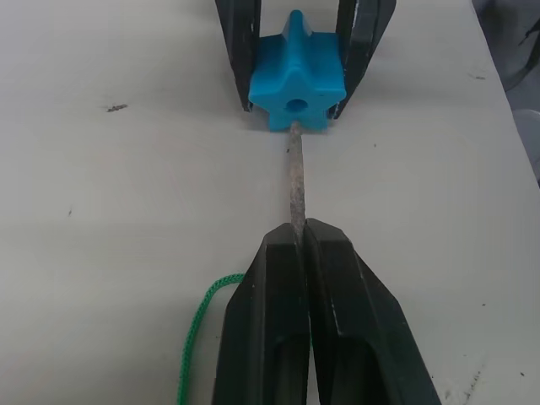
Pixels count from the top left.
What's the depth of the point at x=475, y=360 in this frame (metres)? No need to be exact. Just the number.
0.10

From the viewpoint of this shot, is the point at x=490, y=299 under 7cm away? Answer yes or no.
no

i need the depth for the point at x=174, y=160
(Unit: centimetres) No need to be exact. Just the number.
12

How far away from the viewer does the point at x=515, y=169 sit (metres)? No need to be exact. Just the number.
0.13

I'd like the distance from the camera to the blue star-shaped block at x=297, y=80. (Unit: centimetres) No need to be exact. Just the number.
11

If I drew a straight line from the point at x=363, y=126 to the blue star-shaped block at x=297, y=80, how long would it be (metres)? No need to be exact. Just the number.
0.04

